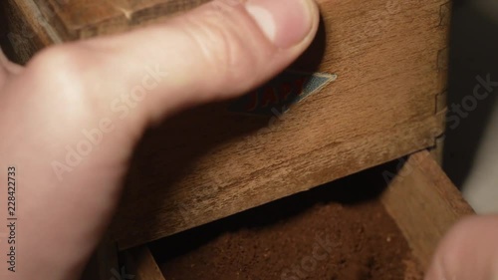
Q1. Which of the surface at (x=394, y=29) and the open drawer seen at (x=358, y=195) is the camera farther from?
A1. The open drawer seen at (x=358, y=195)

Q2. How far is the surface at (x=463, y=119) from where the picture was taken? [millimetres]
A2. ~322 millimetres

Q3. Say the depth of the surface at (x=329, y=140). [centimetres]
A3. ~24.0 centimetres

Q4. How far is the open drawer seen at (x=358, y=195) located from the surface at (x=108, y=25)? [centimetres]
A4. ~10.9 centimetres

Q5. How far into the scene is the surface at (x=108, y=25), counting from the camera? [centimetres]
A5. ~20.4 centimetres

